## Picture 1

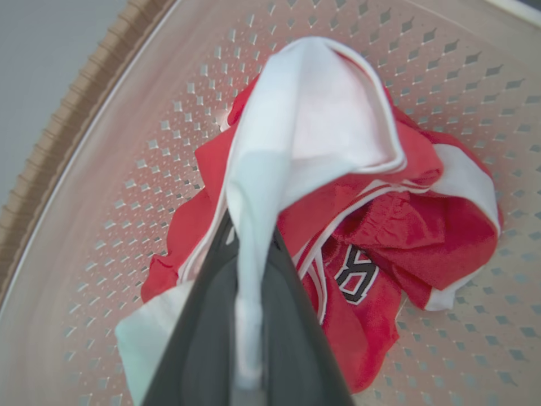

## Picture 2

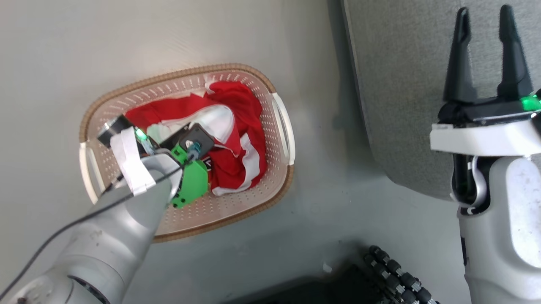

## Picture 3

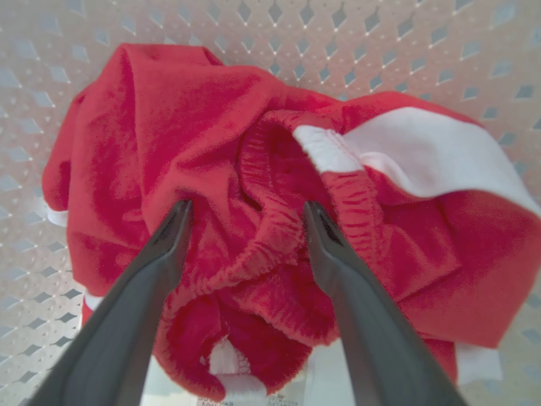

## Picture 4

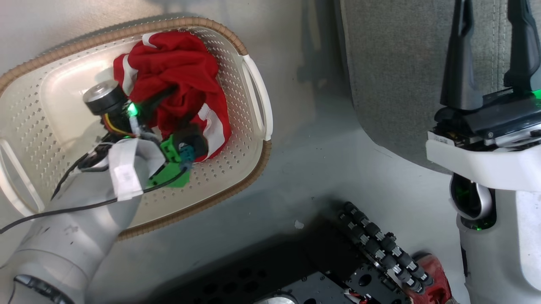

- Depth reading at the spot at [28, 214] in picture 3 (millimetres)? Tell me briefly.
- Its depth is about 173 mm.
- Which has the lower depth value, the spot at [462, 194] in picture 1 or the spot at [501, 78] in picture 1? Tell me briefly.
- The spot at [501, 78] in picture 1 is in front.
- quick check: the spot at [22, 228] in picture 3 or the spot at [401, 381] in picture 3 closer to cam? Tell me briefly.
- Going with the spot at [401, 381] in picture 3.
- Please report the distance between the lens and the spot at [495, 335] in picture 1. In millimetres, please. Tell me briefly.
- Around 178 mm.
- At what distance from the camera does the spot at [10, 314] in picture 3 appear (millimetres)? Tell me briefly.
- 167 mm.
